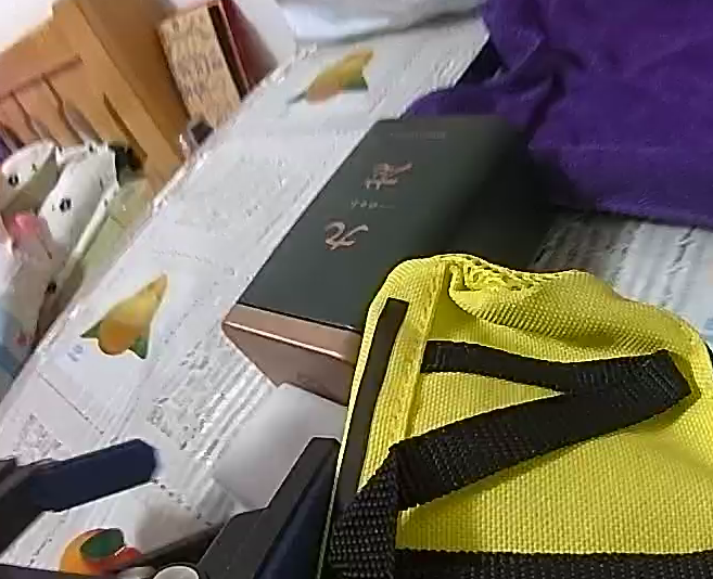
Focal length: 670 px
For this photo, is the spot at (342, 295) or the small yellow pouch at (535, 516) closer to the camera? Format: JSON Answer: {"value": "small yellow pouch at (535, 516)"}
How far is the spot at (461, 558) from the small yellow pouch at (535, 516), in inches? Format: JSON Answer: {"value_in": 0.5}
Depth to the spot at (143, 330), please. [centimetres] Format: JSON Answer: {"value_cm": 40.4}
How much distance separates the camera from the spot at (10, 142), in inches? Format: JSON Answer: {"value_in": 65.1}
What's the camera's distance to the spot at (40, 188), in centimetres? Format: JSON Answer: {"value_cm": 126.8}
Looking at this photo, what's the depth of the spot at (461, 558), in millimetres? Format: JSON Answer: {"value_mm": 93}
